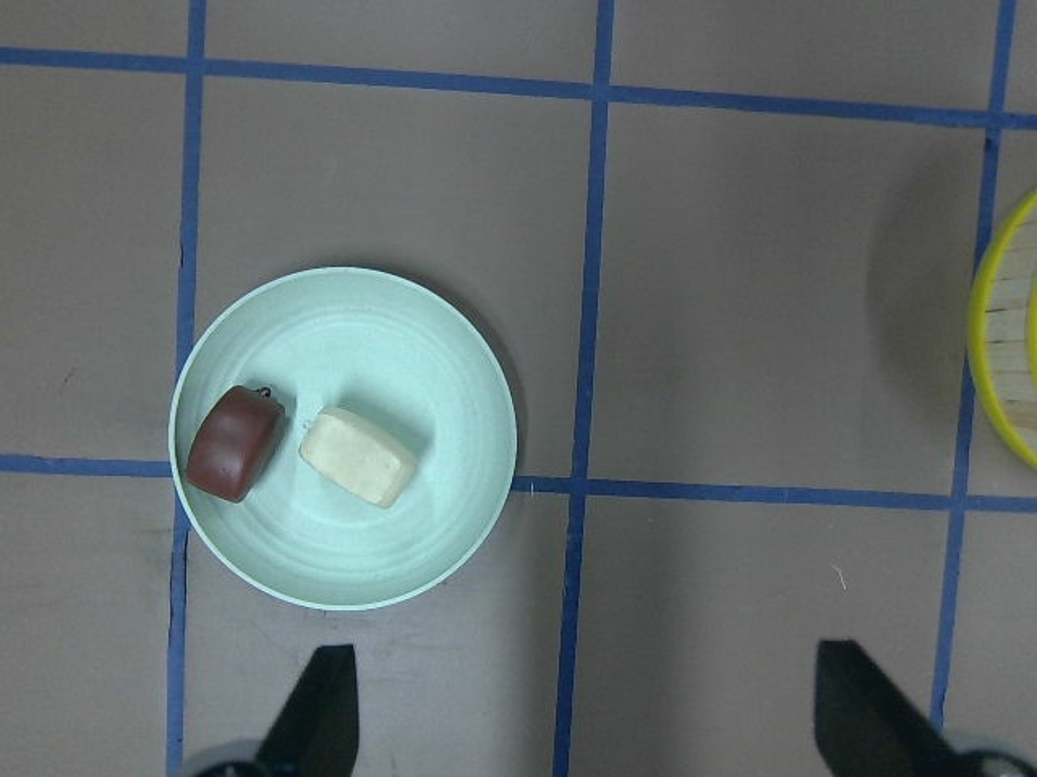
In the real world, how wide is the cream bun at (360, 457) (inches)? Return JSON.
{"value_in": 1.5}

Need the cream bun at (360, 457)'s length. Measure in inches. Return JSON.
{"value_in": 2.4}

